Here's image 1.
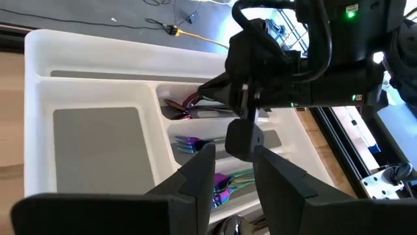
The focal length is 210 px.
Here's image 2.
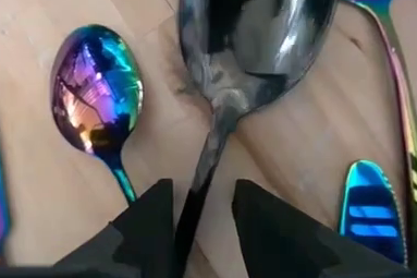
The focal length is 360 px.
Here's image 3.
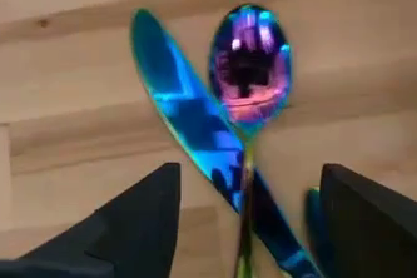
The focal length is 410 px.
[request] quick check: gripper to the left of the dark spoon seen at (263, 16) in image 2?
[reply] Yes.
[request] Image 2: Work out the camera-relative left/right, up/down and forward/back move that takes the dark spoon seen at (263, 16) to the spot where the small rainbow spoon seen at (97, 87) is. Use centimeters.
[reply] Left 4.5 cm, then down 1.6 cm, then forward 1.2 cm.
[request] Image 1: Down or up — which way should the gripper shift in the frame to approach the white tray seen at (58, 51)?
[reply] Up.
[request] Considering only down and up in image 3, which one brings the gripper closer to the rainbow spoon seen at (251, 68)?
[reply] Up.
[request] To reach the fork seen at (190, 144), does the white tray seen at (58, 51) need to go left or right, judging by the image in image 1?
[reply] Right.
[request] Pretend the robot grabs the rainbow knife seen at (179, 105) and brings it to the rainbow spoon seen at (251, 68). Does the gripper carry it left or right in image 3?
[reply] Right.
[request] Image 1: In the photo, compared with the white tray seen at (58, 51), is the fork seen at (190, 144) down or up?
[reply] Down.
